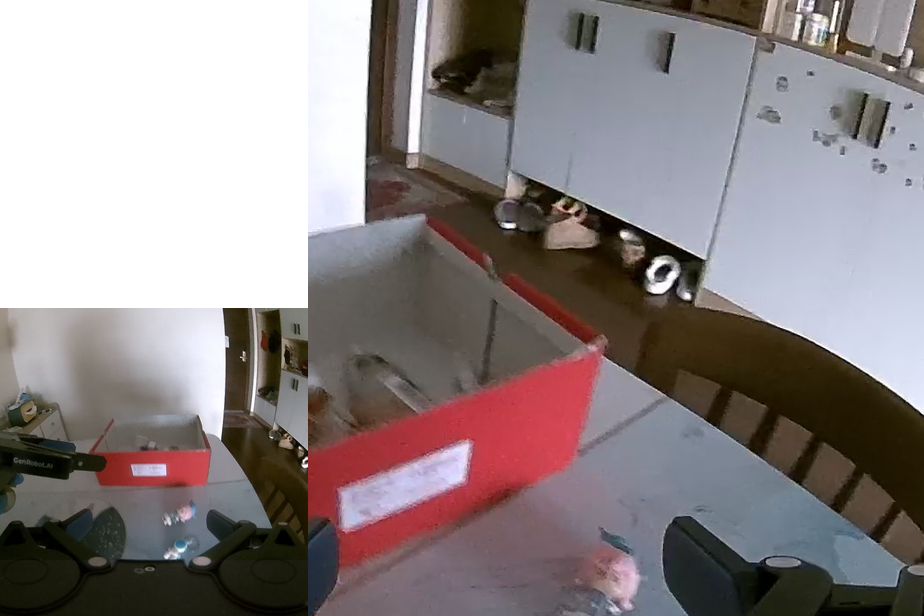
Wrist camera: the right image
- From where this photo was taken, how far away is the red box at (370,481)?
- Looks like 301 millimeters.
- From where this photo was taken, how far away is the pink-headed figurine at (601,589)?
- Looks like 333 millimeters.
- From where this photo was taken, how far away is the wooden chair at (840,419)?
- Looks like 588 millimeters.
